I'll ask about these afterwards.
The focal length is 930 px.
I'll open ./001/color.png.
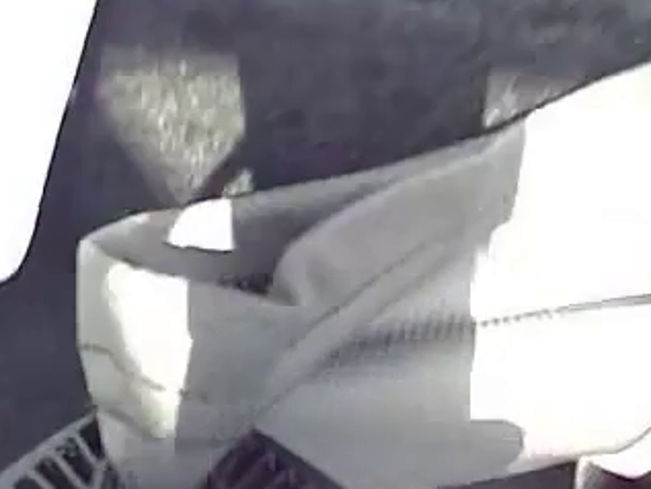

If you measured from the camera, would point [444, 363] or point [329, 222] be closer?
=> Point [329, 222] is closer.
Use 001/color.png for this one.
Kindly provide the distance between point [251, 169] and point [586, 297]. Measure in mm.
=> Just about 63 mm.
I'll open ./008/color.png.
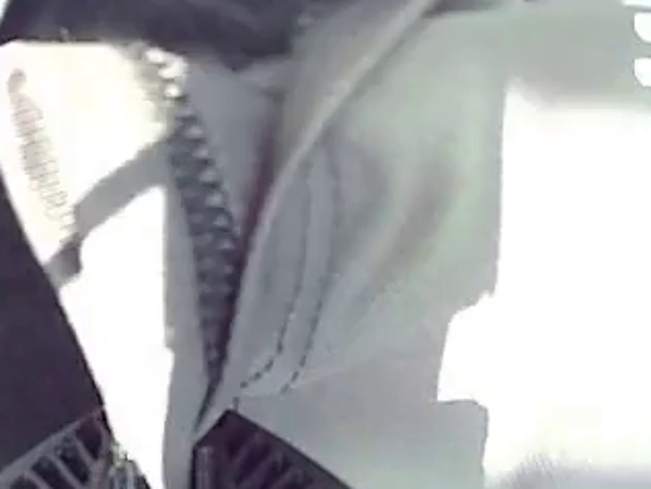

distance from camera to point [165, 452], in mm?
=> 123 mm or so.
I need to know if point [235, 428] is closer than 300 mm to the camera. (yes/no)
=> Yes.
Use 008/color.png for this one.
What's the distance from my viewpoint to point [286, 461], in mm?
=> It's 116 mm away.
